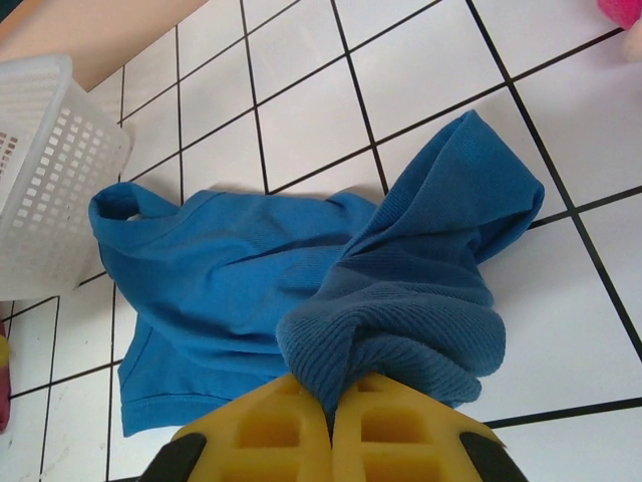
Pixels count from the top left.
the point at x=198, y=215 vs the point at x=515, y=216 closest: The point at x=515, y=216.
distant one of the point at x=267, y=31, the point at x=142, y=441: The point at x=267, y=31.
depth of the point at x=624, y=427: 18.7 cm.
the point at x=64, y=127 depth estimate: 37.1 cm.
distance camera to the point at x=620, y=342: 19.7 cm.
